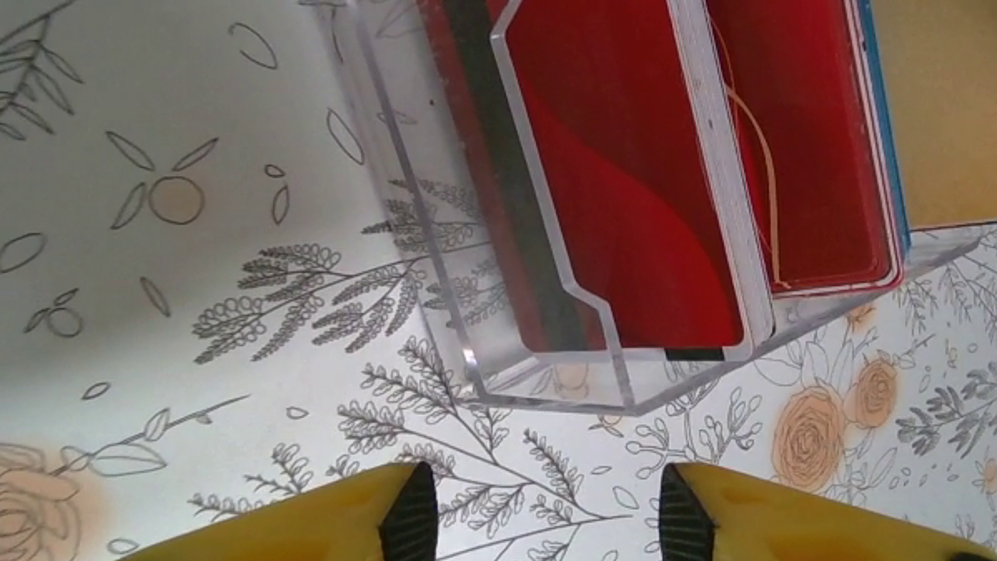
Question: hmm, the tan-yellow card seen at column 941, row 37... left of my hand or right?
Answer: right

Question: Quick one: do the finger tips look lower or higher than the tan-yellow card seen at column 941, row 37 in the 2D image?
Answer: lower

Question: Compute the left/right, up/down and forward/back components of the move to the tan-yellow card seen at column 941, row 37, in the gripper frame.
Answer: right 76 mm; up 55 mm; forward 60 mm

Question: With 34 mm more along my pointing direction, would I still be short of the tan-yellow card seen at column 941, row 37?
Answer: yes

